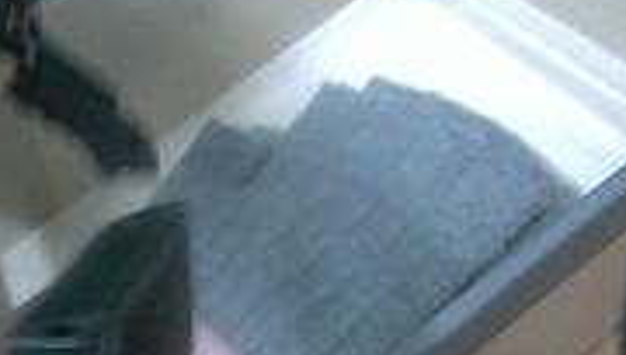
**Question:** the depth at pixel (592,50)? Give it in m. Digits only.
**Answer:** 0.262

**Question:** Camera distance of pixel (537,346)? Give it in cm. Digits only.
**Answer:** 17.3

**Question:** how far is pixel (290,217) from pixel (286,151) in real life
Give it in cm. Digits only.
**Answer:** 3.0

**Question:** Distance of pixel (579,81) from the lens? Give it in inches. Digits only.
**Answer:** 10.1

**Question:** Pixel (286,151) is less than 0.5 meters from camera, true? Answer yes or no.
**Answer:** yes

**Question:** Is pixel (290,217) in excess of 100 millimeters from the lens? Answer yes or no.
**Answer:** yes

